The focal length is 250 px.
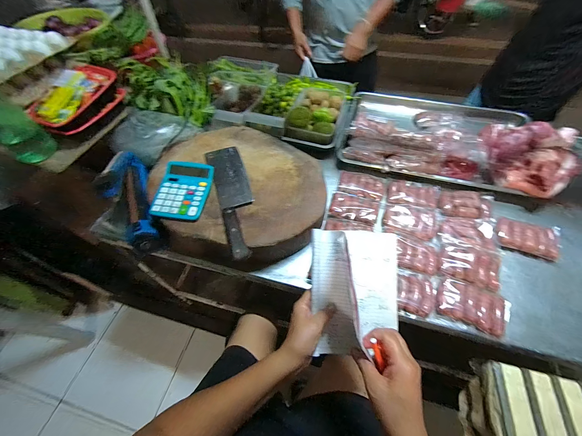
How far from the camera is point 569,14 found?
82.8 cm

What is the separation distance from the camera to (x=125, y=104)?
2.452 feet

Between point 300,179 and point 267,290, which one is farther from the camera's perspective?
point 267,290

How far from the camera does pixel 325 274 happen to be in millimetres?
447

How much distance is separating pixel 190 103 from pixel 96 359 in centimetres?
114.4

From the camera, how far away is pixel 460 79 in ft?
3.99

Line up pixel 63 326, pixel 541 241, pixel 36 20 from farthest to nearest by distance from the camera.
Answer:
pixel 63 326 > pixel 36 20 > pixel 541 241

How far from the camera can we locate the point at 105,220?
688 millimetres

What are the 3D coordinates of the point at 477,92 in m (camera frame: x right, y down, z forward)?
(0.867, -0.584, 1.184)

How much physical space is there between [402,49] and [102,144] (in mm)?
1331

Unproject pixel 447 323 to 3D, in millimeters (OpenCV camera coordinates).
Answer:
(333, 225, 539)

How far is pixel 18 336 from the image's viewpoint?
111.5cm

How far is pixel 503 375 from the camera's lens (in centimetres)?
43.1

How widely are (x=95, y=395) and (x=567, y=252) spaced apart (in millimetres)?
1669

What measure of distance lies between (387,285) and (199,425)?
1.142 feet

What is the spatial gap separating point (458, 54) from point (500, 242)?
997 millimetres

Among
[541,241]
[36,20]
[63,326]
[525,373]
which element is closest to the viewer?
[525,373]

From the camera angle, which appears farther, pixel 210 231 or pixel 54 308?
pixel 54 308

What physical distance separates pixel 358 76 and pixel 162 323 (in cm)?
150.6

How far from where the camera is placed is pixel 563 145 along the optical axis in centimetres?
66.5

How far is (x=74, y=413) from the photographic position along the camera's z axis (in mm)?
1015

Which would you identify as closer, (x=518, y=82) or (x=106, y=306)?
(x=518, y=82)

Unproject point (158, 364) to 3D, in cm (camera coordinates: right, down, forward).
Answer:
(-57.0, 63.4, 109.9)
